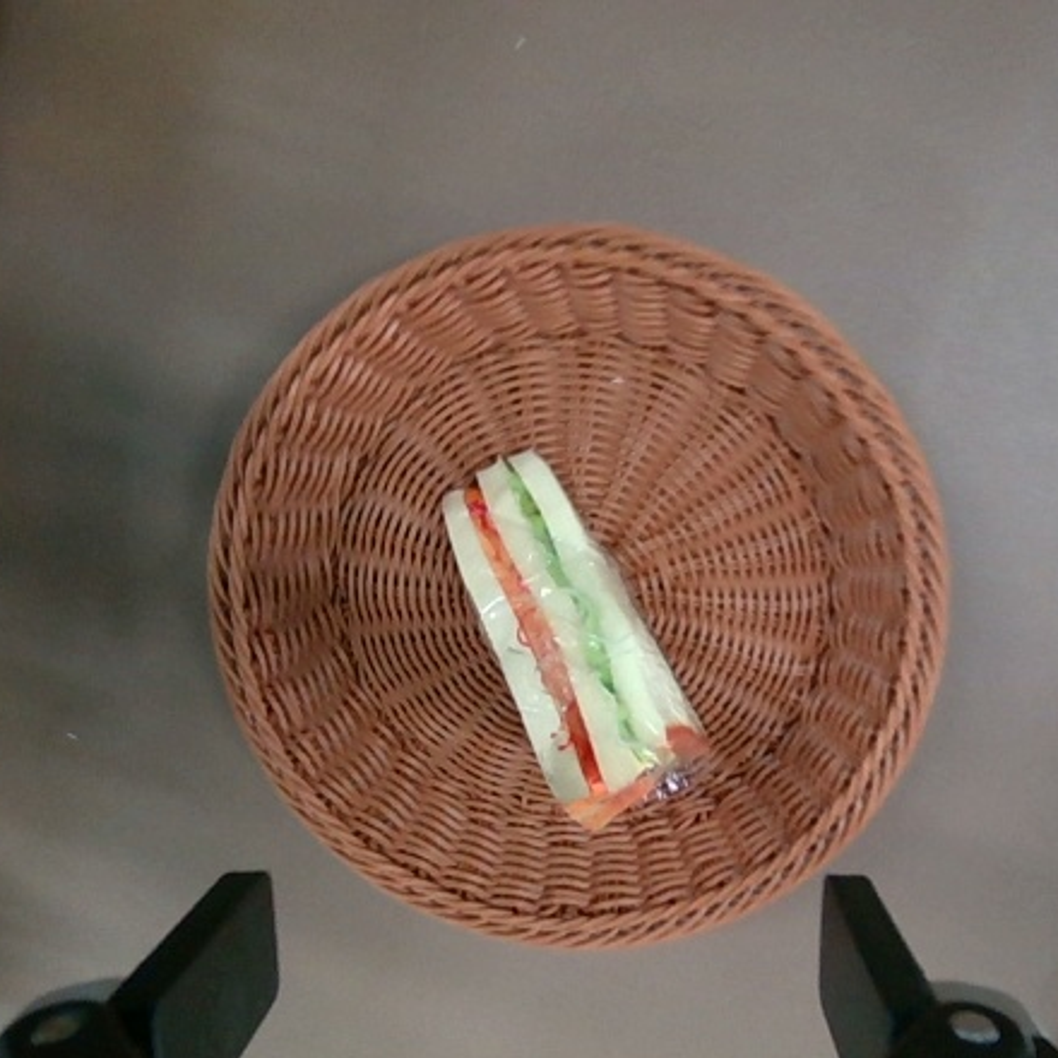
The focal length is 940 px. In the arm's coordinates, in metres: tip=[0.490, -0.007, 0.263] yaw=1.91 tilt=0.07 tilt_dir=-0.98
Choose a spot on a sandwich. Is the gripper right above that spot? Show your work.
Sandwich: pixel (568, 643)
Going straight down, the gripper lands at: (619, 653)
Offset right in the picture ≈ -0.018 m
Offset up in the picture ≈ 0.003 m
Picture right, in the arm's axes = (cos(yaw), sin(yaw)) = (cos(1.91), sin(1.91)) = (-0.333, 0.943)
Picture up, in the arm's axes = (-sin(yaw), cos(yaw)) = (-0.943, -0.333)
Move = offset right × picture right + offset up × picture up = -0.018 × (-0.333, 0.943) + 0.003 × (-0.943, -0.333) = (0.003, -0.018) m
Target = tip + move = (0.490, -0.007) + (0.003, -0.018) = (0.493, -0.025) m
Distance to move = √(0.003² + (-0.018)²) = 0.018 m
Lined up (within 0.02 m)? 0.018 < 0.02, so yes
